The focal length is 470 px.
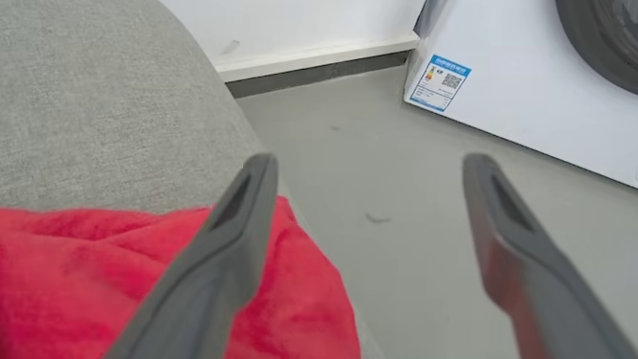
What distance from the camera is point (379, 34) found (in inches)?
31.41

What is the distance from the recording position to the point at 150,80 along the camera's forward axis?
0.281 m

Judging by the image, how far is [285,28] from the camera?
2.288 ft

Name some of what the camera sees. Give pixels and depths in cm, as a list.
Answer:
- garment [40,299]: 14.9 cm

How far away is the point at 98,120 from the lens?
249 millimetres

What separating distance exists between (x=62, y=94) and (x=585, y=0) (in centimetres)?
57.0

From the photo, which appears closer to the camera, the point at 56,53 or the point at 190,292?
the point at 190,292

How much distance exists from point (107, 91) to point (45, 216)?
0.094 m

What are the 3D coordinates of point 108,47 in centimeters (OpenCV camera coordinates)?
(-12.7, -8.0, 28.7)

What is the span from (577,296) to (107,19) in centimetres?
31.8

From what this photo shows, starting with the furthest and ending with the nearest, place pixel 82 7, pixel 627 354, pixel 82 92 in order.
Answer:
pixel 82 7, pixel 82 92, pixel 627 354

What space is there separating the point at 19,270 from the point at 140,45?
18.8cm

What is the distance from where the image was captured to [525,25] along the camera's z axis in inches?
23.60

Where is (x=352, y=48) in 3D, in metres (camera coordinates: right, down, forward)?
(0.058, -0.228, 0.793)

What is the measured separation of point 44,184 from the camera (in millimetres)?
219

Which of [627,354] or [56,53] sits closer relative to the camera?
[627,354]

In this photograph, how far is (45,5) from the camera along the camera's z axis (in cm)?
29.3

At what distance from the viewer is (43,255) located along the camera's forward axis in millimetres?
157
